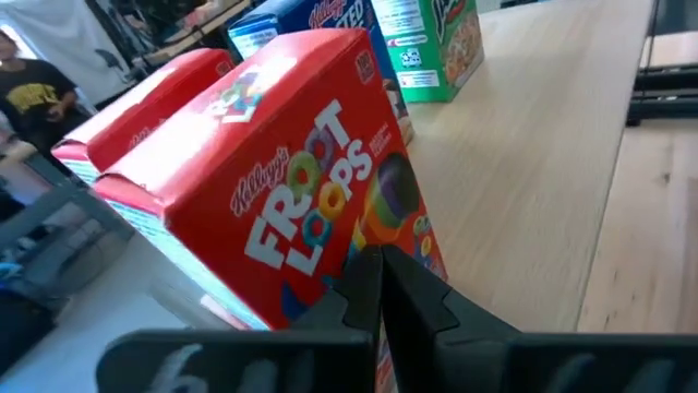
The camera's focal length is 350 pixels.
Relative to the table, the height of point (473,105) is 0 millimeters.
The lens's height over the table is 147 millimeters.
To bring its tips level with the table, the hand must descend 63 millimeters.
